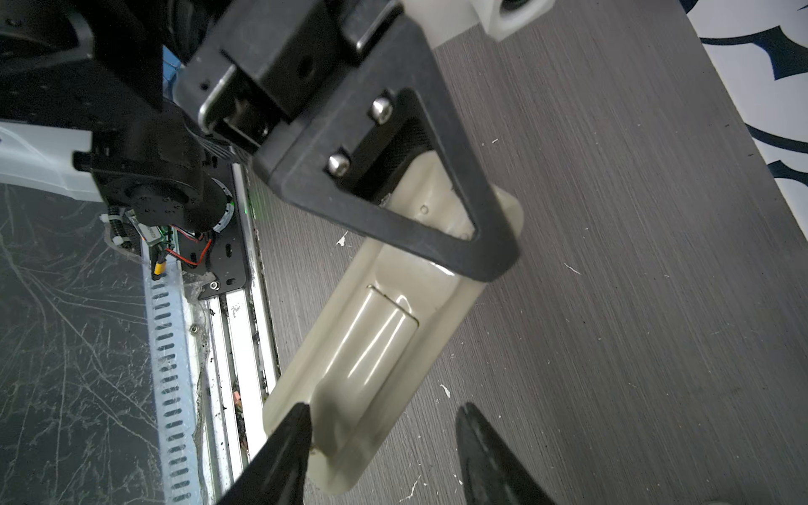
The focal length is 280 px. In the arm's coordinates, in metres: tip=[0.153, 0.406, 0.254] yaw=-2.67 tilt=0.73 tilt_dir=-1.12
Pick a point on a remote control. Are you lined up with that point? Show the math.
Remote control: pixel (380, 333)
Where the gripper would land if it went straight down: (381, 409)
Error right in the picture ~ 0.000 m
Error up in the picture ~ 0.026 m
Picture right, in the arm's axes = (cos(yaw), sin(yaw)) = (cos(-2.67), sin(-2.67)) = (-0.891, -0.454)
Picture up, in the arm's axes = (-sin(yaw), cos(yaw)) = (0.454, -0.891)
Move = error right * picture right + error up * picture up = 0.000 * (-0.891, -0.454) + 0.026 * (0.454, -0.891) = (0.012, -0.023) m
Target = tip + move = (0.153, 0.406) + (0.012, -0.023) = (0.165, 0.383) m
Length of the move = sqrt(0.012**2 + (-0.023)**2) = 0.026 m
Lined up (within 0.02 m)? 0.026 >= 0.02, so no
